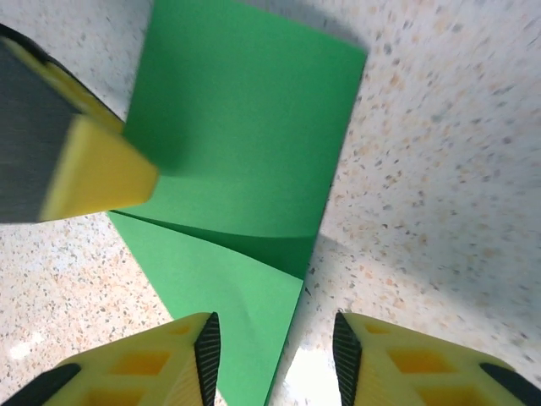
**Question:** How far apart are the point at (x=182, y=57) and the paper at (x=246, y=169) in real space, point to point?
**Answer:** About 5.6 cm.

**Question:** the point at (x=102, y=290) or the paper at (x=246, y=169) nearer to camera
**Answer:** The nearer one is the paper at (x=246, y=169).

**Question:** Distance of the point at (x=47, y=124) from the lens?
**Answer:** The depth is 9.4 cm.

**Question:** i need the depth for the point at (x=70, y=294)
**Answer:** Looks like 23.6 cm.

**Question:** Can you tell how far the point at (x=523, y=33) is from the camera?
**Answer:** The point at (x=523, y=33) sits about 13.0 cm away.

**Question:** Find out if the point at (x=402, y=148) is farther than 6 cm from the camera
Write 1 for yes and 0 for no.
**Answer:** 1

